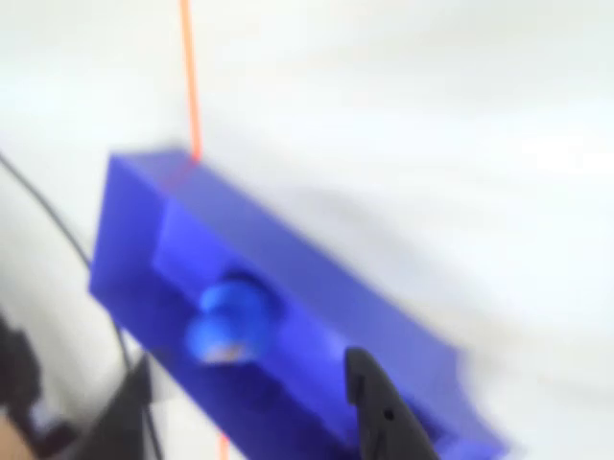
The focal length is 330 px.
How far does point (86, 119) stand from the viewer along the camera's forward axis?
31.7 centimetres

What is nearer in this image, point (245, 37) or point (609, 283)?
point (609, 283)

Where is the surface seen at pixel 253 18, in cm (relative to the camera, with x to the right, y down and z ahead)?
(-1.7, -15.0, 21.6)

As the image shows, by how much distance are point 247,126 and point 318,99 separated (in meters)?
0.05

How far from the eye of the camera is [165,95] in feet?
0.86

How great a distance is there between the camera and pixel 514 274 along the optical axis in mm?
163

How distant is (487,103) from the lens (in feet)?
0.54

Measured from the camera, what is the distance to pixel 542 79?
5.99 inches

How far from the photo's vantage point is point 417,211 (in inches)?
7.16

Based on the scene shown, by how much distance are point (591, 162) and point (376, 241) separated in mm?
101

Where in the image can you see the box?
[289, 249]

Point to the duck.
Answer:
(231, 321)

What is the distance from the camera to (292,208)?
218 mm

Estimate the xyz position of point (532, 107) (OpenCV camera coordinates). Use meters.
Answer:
(0.118, -0.067, 0.155)

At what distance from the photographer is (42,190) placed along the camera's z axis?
1.210ft

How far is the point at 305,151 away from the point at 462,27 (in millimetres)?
100

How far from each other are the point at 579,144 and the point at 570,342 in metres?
0.09
